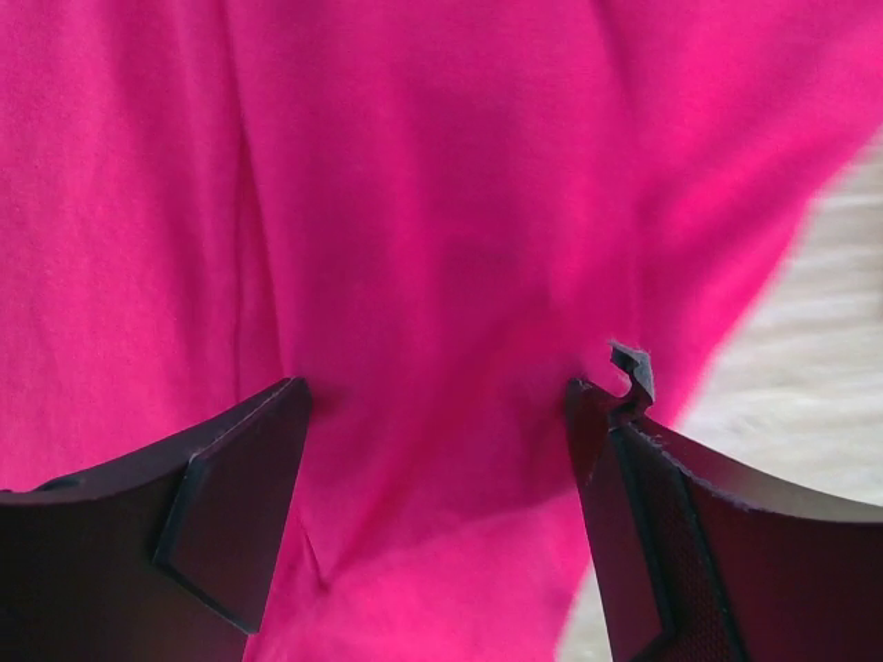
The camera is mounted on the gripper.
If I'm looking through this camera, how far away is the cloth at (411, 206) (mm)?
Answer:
Approximately 147 millimeters.
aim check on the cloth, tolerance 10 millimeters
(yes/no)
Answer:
No
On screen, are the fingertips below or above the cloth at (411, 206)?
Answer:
Below.
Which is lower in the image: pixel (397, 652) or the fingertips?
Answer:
Pixel (397, 652).
